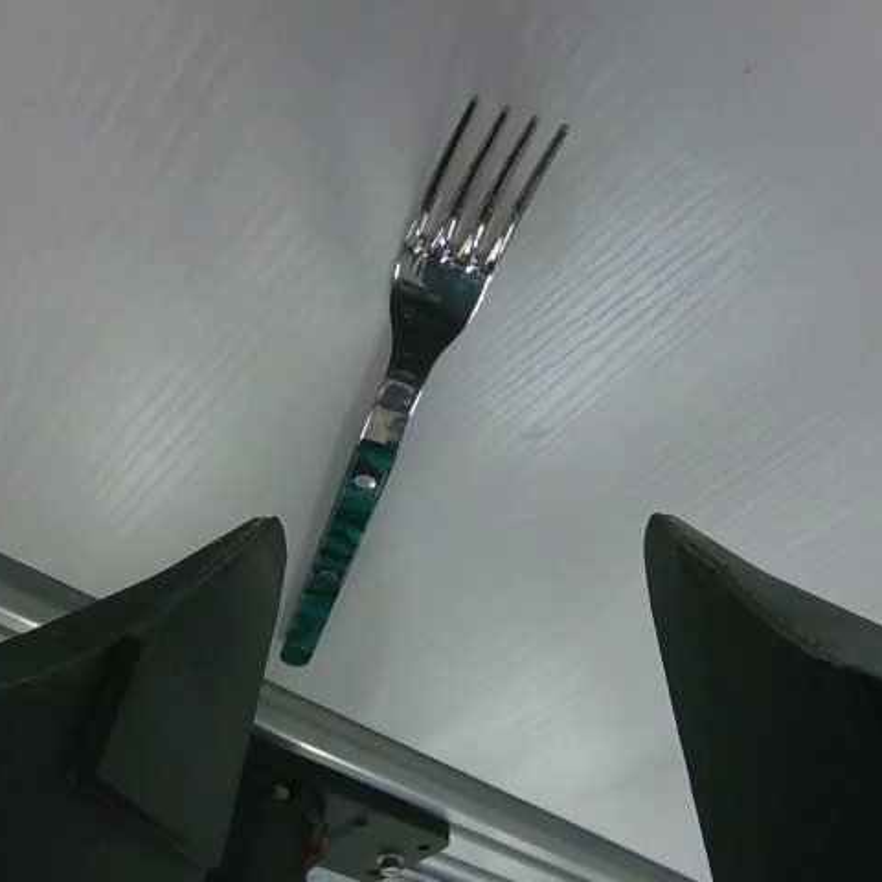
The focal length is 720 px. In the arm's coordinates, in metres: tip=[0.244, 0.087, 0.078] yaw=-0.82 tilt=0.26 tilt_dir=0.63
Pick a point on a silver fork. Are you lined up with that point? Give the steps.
Silver fork: at (441, 276)
Going straight down, the gripper lands at: (456, 380)
Offset right in the picture ≈ -0.004 m
Offset up in the picture ≈ 0.032 m
Picture right, in the arm's axes = (cos(yaw), sin(yaw)) = (cos(-0.82), sin(-0.82)) = (0.682, -0.731)
Picture up, in the arm's axes = (-sin(yaw), cos(yaw)) = (0.731, 0.682)
Move = offset right × picture right + offset up × picture up = -0.004 × (0.682, -0.731) + 0.032 × (0.731, 0.682) = (0.021, 0.025) m
New position = tip + move = (0.244, 0.087) + (0.021, 0.025) = (0.265, 0.112) m
Distance to move = √(0.021² + 0.025²) = 0.033 m
Lined up (within 0.02 m)? 0.033 ≥ 0.02, so no
